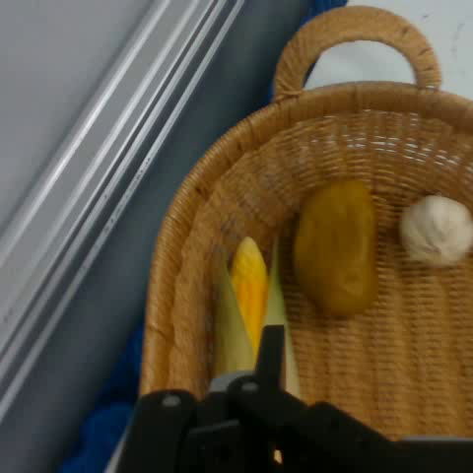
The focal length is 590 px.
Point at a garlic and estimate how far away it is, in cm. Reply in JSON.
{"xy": [438, 230], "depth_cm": 37.7}
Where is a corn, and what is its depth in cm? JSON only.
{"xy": [250, 297], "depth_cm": 37.5}
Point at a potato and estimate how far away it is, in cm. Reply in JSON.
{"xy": [336, 246], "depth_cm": 37.1}
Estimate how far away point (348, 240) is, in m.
0.372
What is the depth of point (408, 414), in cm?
37.9
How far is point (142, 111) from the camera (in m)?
0.549
